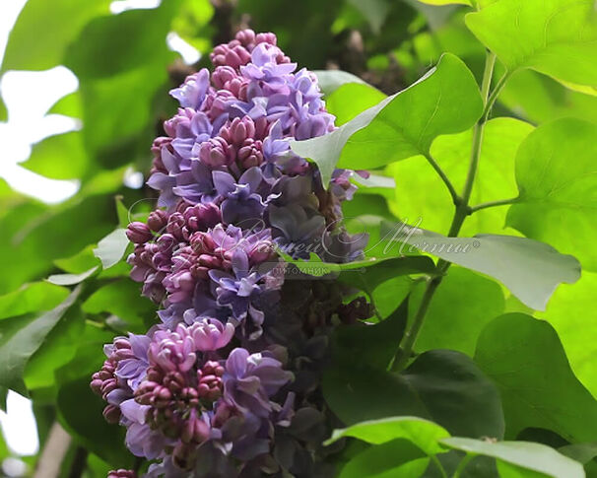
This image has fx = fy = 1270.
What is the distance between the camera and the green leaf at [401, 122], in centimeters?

38.1 cm.

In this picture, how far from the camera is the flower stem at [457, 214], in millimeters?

404 mm.

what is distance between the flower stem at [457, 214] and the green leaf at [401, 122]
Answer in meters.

0.041 m.

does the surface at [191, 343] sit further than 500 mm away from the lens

No.

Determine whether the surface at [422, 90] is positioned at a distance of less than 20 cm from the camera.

No.

